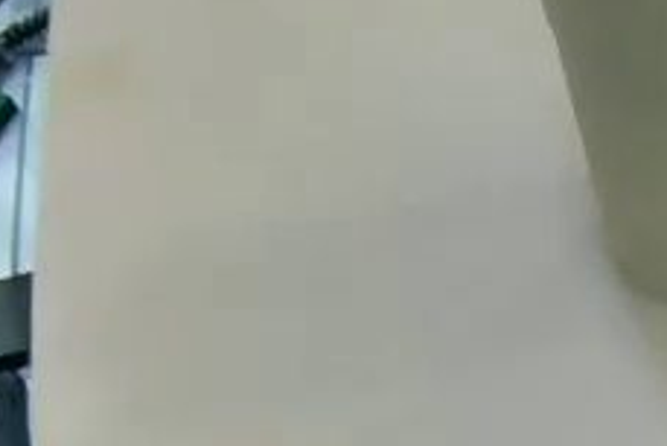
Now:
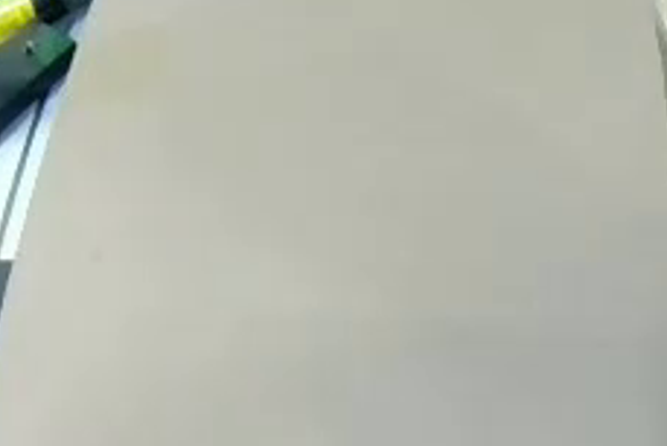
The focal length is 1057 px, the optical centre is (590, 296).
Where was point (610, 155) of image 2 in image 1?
[491, 63]
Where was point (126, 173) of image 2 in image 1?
[114, 151]
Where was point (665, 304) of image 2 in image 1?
[552, 152]
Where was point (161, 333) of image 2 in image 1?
[173, 253]
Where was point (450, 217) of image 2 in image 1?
[380, 126]
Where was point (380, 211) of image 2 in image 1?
[325, 134]
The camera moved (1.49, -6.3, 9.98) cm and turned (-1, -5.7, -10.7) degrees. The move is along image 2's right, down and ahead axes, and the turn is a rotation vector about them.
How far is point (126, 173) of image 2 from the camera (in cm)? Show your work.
Same point in image 1: (114, 151)
Lens distortion: too large to triangulate
Depth ~ 35.5 cm
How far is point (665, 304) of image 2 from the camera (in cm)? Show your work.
Same point in image 1: (552, 152)
Lens distortion: small
Without the rotation = (552, 152) rotated by (1, 5.7, 10.7) degrees = (686, 138)
Disparity in y = 138 - 304 = -166 px
Pixels from centre = 138 - 296 = -158 px
Depth = (focal length * move down - pixels from centre * move ahead) / disparity = (1057 * (-6.3) - (-158) * 9.98) / (-166) = (-6659.1 - (-1576.84)) / (-166) = -5082.26 / (-166) = 30.6 cm
